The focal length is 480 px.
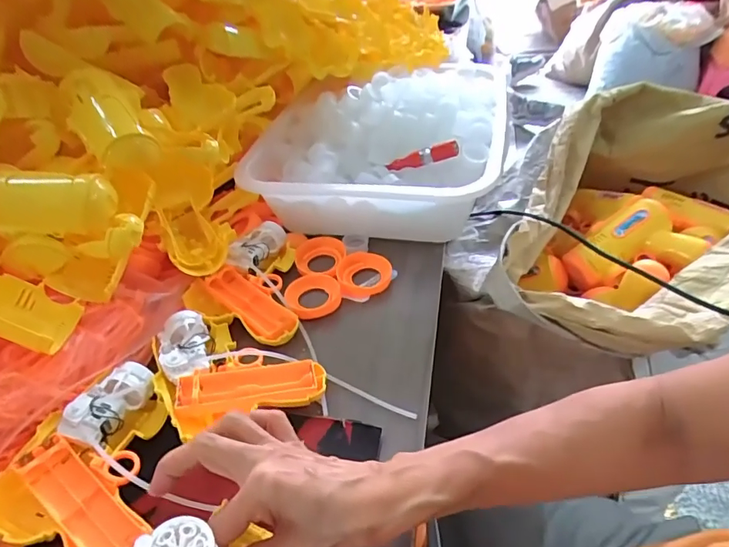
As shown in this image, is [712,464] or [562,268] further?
[562,268]

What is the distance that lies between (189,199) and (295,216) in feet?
0.398

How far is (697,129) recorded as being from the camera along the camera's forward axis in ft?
2.340

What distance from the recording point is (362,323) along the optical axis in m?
0.471

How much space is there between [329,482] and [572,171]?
59.2 centimetres

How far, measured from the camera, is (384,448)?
1.216ft

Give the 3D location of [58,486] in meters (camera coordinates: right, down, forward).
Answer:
(-0.214, 0.149, 0.332)

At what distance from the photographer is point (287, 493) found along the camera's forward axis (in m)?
0.264

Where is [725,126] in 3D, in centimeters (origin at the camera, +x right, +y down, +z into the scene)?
(53.1, -21.6, 70.0)

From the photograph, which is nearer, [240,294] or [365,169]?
[240,294]

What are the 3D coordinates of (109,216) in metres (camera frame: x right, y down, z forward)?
(-0.222, -0.050, 0.415)

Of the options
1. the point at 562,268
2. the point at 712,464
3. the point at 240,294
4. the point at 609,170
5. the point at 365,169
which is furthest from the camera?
the point at 609,170

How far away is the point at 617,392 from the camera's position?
32.4 centimetres

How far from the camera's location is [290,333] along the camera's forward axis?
0.440 m

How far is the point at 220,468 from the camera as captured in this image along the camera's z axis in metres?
0.287

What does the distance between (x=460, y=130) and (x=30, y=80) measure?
0.433m

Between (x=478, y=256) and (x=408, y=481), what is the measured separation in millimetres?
422

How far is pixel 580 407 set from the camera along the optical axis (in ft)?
1.040

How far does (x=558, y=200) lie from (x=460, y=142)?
0.216 meters

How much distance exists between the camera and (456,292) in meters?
0.548

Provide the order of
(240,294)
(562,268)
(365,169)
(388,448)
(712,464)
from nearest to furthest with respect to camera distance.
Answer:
(712,464), (388,448), (240,294), (365,169), (562,268)

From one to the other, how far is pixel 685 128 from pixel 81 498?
0.871 meters

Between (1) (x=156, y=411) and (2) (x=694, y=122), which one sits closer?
(1) (x=156, y=411)
